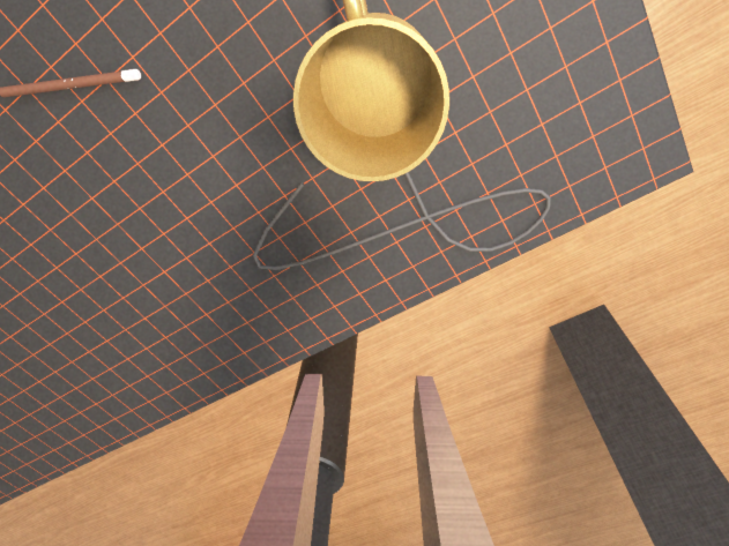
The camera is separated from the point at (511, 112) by 14.3 in.
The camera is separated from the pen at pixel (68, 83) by 14.2 in.
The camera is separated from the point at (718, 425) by 70.9 in.
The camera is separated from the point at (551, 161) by 15.0 in.
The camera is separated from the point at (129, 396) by 21.8 in.
